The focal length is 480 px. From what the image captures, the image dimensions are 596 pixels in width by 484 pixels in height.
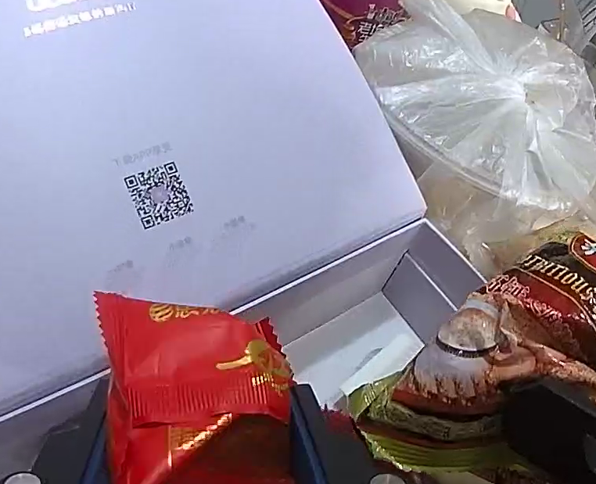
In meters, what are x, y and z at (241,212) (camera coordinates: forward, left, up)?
(0.165, 0.019, 0.010)

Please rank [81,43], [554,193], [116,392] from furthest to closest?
[554,193] → [81,43] → [116,392]

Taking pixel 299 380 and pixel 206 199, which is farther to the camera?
pixel 299 380

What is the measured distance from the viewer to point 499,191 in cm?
19.7

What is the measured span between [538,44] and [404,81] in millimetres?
103

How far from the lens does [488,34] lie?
0.802 ft

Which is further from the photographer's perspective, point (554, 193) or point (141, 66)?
point (554, 193)

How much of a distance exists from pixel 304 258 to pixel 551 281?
91 mm

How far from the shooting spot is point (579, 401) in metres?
0.083

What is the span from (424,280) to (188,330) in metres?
0.148

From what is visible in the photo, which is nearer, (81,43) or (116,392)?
(116,392)

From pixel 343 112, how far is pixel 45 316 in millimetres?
141

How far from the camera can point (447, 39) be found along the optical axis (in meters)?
0.236

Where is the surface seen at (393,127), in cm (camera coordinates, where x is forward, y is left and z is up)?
(21.1, -4.4, 5.1)

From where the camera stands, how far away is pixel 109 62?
154 mm

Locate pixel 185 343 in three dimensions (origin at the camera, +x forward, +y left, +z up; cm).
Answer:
(9.7, 2.3, -2.1)

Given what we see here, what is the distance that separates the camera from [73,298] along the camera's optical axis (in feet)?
0.436

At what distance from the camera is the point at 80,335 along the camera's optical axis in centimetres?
13.2

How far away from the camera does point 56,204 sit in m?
0.136

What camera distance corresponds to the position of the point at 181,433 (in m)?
0.083

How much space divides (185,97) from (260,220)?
5.2 centimetres

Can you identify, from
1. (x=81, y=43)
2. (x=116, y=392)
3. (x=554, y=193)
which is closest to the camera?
(x=116, y=392)

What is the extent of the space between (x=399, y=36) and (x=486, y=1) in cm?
17.8
